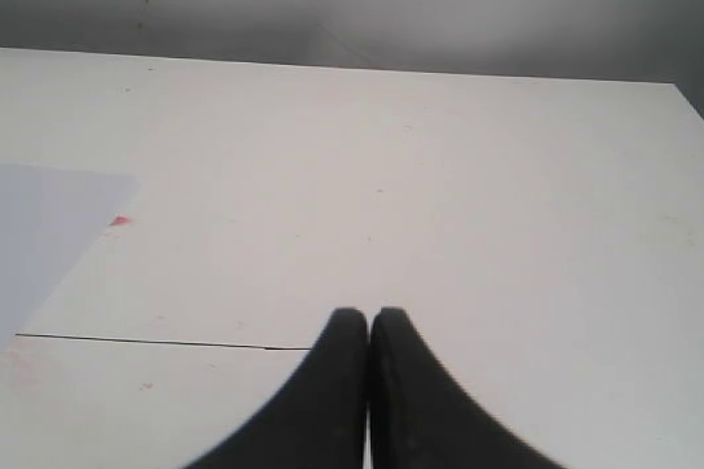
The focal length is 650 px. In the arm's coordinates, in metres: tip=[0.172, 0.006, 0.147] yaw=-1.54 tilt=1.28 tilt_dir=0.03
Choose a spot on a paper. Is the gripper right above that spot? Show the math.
Paper: pixel (3, 253)
Where the gripper would land: below the image
Error right in the image ~ -0.214 m
Error up in the image ~ 0.231 m
Image right, in the arm's axes = (cos(yaw), sin(yaw)) = (cos(-1.54), sin(-1.54)) = (0.031, -1.000)
Image up, in the arm's axes = (-sin(yaw), cos(yaw)) = (1.000, 0.031)
Move = error right * image right + error up * image up = -0.214 * (0.031, -1.000) + 0.231 * (1.000, 0.031) = (0.224, 0.221) m
Target = tip + move = (0.172, 0.006) + (0.224, 0.221) = (0.396, 0.227) m
Length of the move = sqrt(0.224**2 + 0.221**2) = 0.315 m
Lined up (within 0.02 m)? 0.315 >= 0.02, so no
